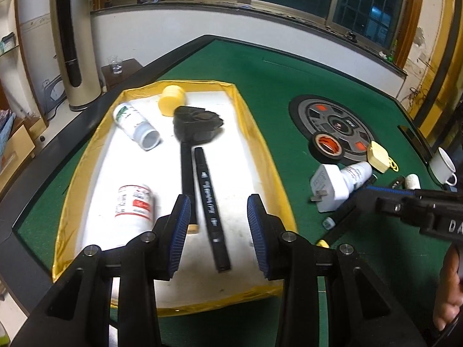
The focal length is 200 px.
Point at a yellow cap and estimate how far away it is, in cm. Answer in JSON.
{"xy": [170, 100], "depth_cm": 27.0}
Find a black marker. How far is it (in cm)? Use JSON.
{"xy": [210, 207], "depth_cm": 17.5}
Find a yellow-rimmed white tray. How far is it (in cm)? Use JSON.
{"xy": [259, 146], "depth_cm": 20.4}
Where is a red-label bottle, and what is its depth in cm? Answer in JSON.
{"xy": [133, 210], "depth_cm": 14.2}
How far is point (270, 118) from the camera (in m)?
0.321
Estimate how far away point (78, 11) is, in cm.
94.6
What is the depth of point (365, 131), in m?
0.341
